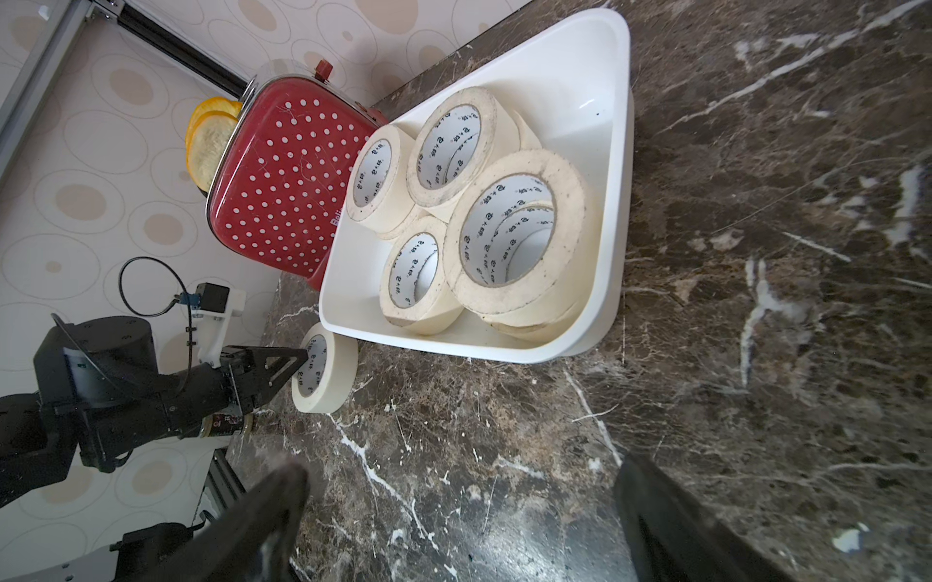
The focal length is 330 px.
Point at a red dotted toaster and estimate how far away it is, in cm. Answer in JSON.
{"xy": [302, 132], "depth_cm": 40.9}
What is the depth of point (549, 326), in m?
0.212
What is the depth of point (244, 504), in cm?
7.3
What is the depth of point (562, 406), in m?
0.248
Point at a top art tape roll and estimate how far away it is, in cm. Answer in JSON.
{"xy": [467, 134], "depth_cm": 33.9}
